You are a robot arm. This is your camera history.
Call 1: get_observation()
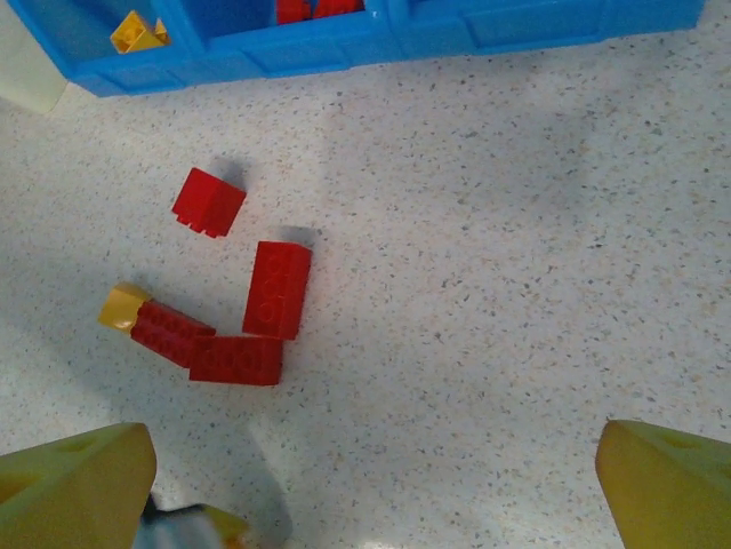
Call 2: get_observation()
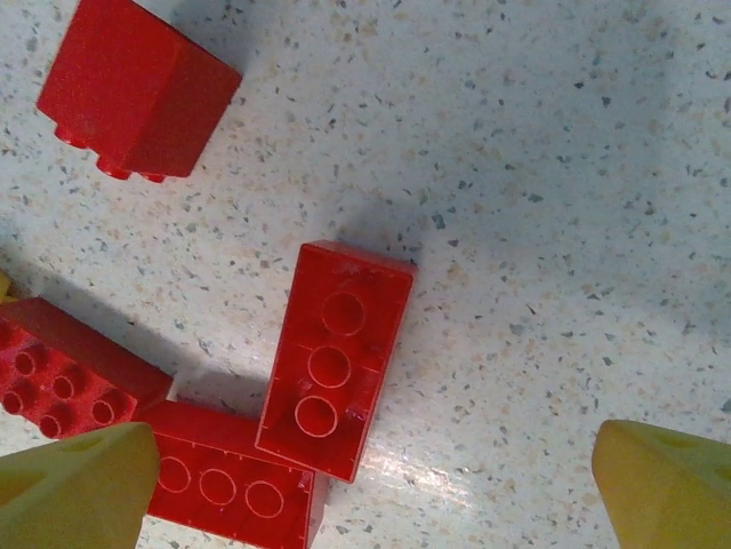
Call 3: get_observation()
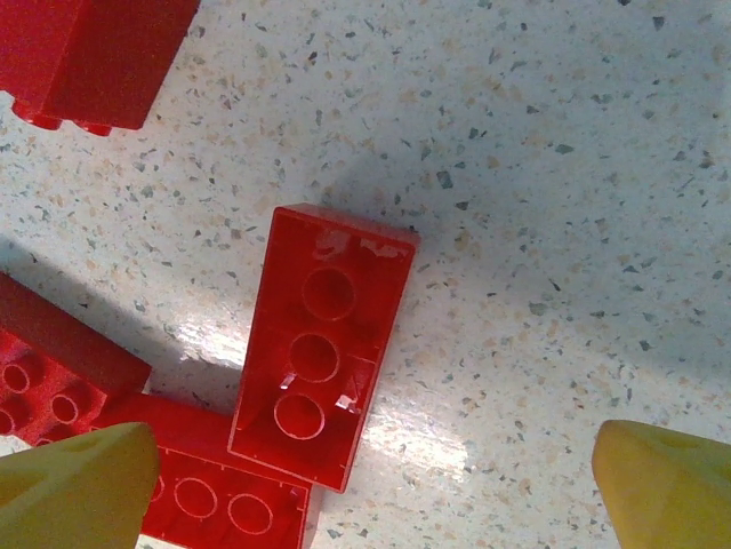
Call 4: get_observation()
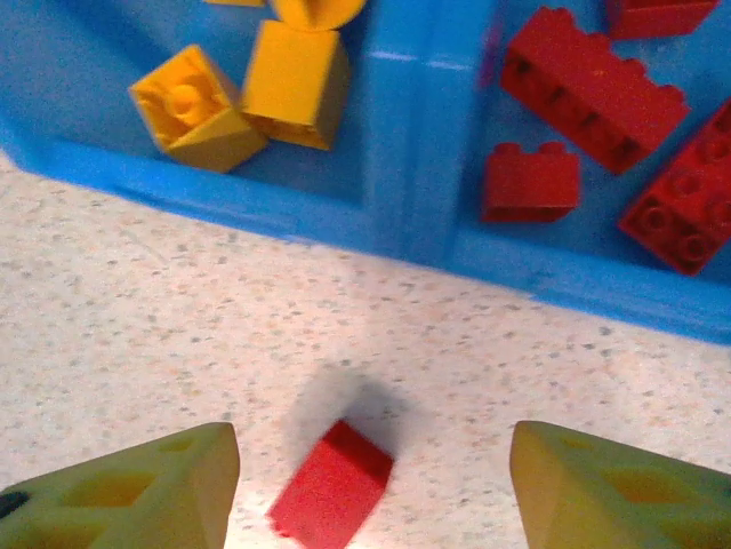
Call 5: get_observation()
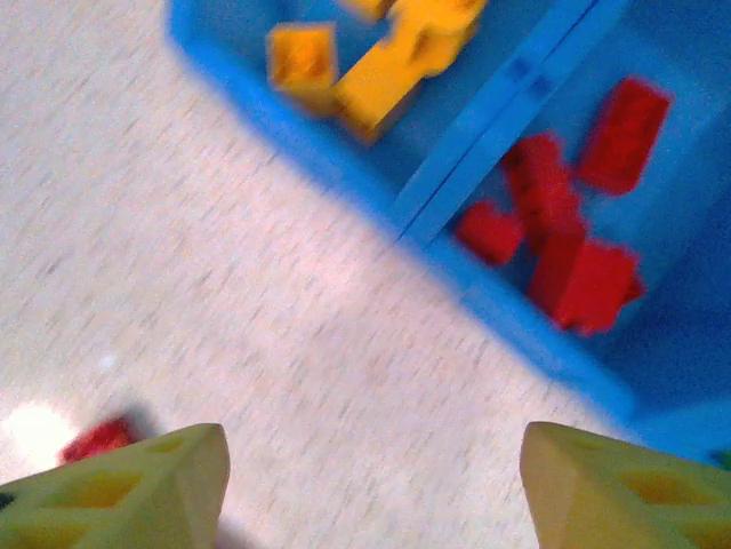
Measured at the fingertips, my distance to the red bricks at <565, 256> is seventeen centimetres.
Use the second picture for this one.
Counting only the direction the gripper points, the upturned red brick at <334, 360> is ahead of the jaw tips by three centimetres.
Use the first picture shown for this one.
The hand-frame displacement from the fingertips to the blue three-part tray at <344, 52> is two centimetres left, eight centimetres up and twenty-five centimetres forward.
